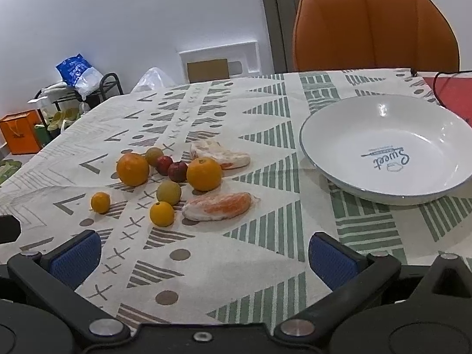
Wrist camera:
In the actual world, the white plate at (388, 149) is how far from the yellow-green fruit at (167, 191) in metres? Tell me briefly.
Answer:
About 0.253m.
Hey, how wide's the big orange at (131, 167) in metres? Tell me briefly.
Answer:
Somewhere near 0.040m.
